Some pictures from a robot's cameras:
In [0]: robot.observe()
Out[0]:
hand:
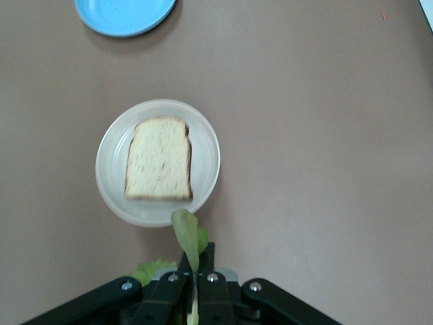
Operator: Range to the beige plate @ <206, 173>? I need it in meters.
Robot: 0.410 m
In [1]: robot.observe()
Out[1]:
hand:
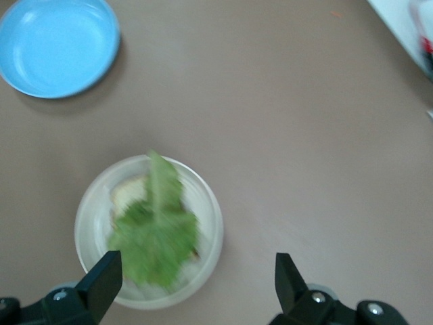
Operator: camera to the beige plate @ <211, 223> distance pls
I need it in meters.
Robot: 0.361 m
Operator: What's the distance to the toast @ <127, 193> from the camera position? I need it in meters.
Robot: 0.373 m
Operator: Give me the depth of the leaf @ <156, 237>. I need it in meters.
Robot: 0.335 m
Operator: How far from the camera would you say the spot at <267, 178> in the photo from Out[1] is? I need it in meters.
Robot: 0.388 m
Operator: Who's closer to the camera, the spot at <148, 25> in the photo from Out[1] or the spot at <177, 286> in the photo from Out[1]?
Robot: the spot at <177, 286> in the photo from Out[1]
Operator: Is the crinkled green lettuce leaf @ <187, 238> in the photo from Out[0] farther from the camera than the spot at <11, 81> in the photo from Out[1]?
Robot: no
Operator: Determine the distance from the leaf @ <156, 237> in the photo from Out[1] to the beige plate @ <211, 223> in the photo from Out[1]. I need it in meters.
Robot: 0.076 m
